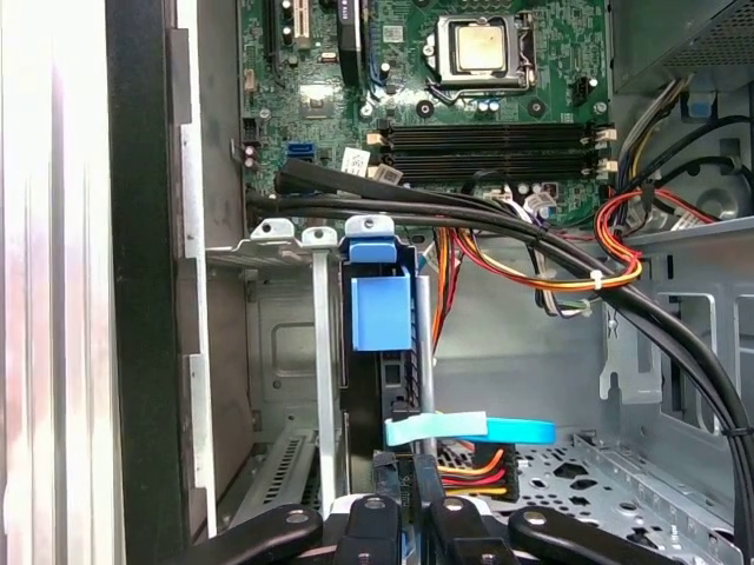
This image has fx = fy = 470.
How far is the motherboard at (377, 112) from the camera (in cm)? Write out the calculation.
True size: about 24.5 cm
Edges: (242, 112), (608, 112)
Size in pixels = 608 - 242 = 366 px
Depth = focal length * true size / size in pixels = 470 * 24.5 / 366 = 31.5 cm
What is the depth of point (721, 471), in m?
0.23
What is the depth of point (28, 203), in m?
0.32
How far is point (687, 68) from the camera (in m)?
0.29
